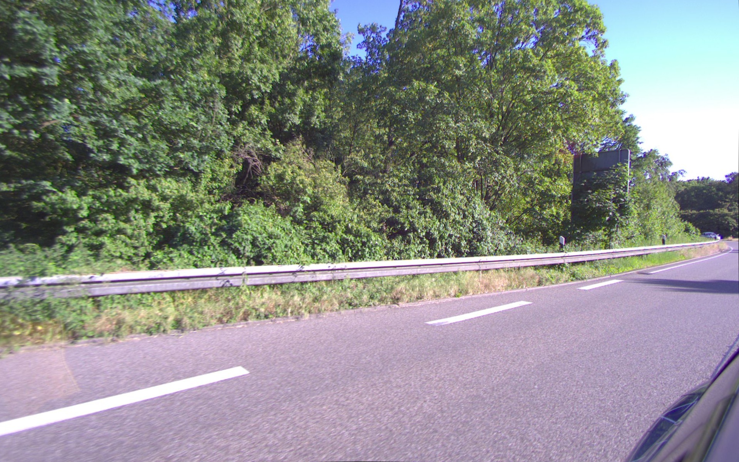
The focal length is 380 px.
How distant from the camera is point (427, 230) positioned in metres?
11.7

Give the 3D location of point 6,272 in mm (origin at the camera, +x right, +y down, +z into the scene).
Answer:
(-4850, 593, 5180)

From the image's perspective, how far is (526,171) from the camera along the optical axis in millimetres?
20076

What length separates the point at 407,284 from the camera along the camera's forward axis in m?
7.76

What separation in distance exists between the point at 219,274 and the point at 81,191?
4.85 meters

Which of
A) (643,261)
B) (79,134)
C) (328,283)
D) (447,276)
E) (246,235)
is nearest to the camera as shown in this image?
(328,283)

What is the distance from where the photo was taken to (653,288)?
31.8ft

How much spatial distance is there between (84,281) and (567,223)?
17016 millimetres

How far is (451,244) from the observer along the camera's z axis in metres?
12.4

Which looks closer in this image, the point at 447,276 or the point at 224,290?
the point at 224,290

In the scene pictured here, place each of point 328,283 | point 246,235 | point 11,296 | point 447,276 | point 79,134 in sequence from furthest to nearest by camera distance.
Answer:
point 79,134
point 447,276
point 246,235
point 328,283
point 11,296

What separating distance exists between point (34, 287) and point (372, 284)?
532 cm

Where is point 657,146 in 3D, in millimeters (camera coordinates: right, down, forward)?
(37328, -9821, 48750)

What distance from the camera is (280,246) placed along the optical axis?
27.4 feet

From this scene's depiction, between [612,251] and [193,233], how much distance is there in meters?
13.9

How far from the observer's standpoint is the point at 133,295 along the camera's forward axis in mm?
5576

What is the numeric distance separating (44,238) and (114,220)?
2.13 m

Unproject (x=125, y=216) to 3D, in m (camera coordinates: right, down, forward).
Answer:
(-5.40, -0.22, 8.62)

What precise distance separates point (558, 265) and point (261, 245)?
8807mm

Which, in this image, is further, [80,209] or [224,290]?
[80,209]

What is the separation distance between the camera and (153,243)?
8.40 meters

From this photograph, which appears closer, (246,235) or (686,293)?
(246,235)

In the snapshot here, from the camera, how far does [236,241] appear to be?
7850 millimetres
